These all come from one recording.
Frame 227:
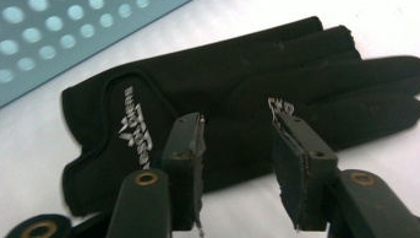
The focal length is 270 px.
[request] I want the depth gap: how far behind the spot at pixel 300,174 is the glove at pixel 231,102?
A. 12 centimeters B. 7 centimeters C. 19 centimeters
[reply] B.
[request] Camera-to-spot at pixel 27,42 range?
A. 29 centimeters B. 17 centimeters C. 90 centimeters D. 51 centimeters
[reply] B.
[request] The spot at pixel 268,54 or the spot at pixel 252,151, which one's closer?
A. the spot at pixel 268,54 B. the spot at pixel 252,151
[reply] B.
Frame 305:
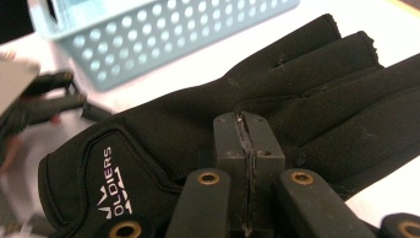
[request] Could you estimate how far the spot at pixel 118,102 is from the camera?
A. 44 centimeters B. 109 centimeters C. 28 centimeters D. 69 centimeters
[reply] C.
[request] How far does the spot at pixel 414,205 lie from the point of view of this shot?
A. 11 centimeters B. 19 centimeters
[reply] B.
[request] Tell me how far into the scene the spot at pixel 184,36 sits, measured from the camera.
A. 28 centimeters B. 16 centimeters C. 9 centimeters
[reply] A.
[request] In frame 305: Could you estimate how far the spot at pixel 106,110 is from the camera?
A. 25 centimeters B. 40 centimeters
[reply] A.
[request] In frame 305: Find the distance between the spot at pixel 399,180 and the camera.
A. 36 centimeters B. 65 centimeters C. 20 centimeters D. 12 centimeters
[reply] C.
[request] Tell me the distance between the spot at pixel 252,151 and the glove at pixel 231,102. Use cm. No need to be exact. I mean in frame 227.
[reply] 3 centimeters
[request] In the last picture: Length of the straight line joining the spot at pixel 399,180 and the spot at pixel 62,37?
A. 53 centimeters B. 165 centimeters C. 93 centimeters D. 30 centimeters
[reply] D.
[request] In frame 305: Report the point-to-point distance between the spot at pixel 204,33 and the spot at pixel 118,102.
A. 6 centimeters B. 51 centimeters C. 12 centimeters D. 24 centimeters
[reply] C.
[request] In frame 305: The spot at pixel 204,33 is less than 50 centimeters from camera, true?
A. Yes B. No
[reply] A.
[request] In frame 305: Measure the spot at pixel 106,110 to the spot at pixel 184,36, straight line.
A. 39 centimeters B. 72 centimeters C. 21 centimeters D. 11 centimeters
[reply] D.
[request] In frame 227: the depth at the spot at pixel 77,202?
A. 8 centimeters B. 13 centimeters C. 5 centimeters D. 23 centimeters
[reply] B.
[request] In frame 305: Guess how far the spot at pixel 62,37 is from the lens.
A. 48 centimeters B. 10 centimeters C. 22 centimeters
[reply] C.
